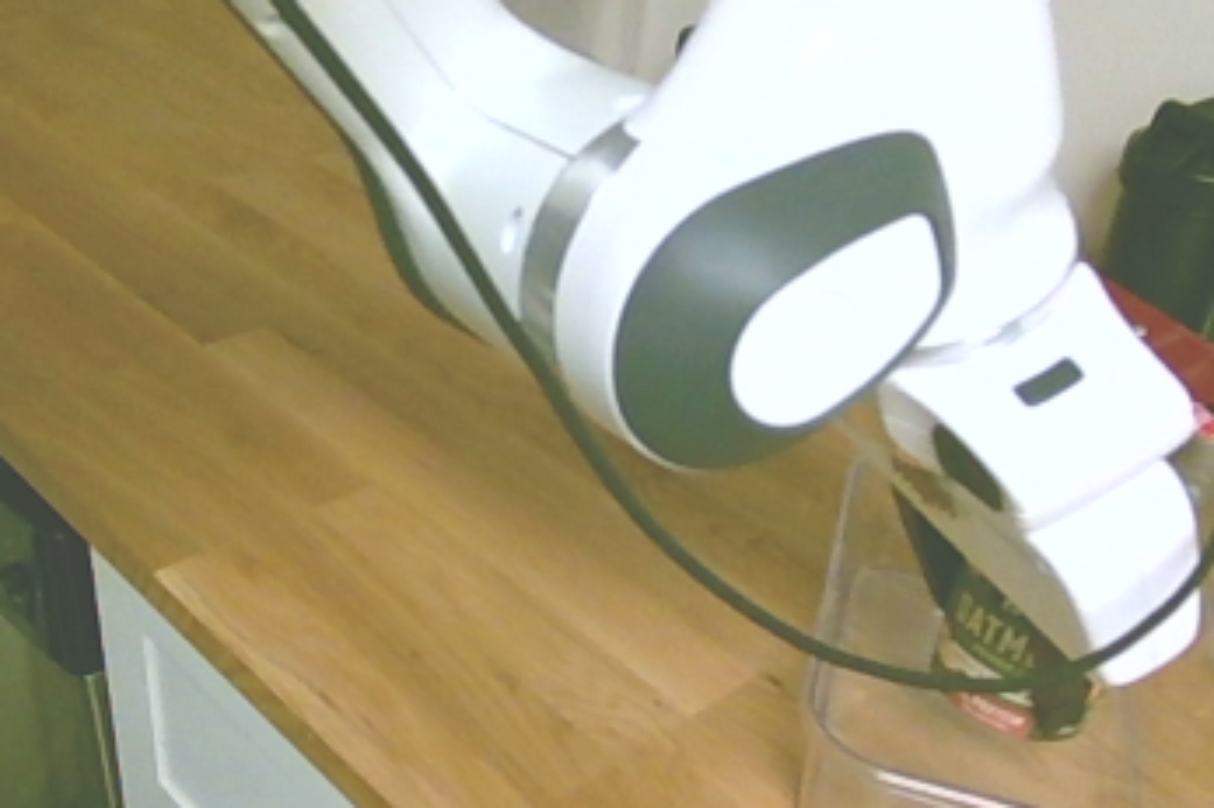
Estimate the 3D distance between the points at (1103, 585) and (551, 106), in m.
0.223
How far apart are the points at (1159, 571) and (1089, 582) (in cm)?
2.4
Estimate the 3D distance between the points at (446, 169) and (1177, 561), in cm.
25.8
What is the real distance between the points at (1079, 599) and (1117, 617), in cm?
1.5
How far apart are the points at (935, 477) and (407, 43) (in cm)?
24.9
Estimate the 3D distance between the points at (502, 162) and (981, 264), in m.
0.145
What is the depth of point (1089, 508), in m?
0.421
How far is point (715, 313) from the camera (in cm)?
34.7
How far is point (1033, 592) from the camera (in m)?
0.478
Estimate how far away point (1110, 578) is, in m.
0.423
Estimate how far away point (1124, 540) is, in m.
0.420
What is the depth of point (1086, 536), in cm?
41.9
